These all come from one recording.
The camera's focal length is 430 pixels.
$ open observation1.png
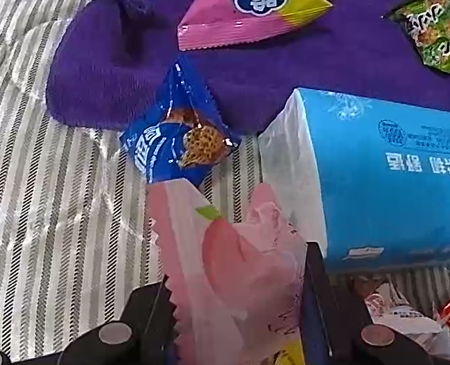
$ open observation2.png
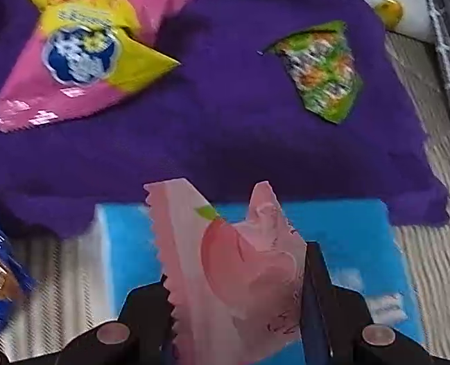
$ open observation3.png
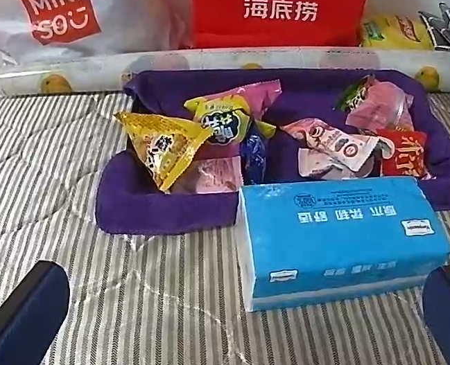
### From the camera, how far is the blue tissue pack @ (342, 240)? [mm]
295 mm

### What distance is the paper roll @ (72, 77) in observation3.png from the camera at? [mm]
496 mm

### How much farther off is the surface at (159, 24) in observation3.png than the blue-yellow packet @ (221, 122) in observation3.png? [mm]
123 mm

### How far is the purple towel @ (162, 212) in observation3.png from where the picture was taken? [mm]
356 mm

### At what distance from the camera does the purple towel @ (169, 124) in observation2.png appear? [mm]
259 mm

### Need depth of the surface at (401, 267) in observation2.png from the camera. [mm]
213 mm

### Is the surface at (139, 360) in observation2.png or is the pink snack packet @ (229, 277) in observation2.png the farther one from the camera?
the pink snack packet @ (229, 277) in observation2.png

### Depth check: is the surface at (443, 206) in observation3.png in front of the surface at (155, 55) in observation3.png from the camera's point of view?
yes

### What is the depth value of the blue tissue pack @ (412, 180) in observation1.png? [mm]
192 mm

